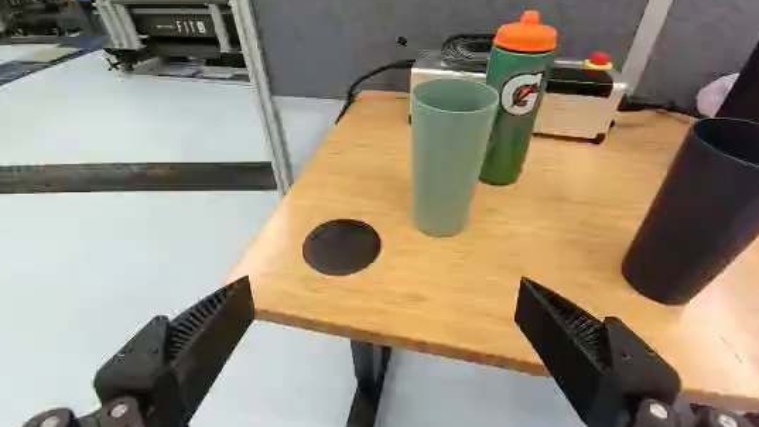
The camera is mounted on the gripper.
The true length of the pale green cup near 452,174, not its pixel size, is 0.175 m.
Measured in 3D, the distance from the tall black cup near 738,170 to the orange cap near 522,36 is 0.239 m.
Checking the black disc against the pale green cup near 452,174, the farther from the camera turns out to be the black disc.
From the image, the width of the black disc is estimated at 0.093 m.
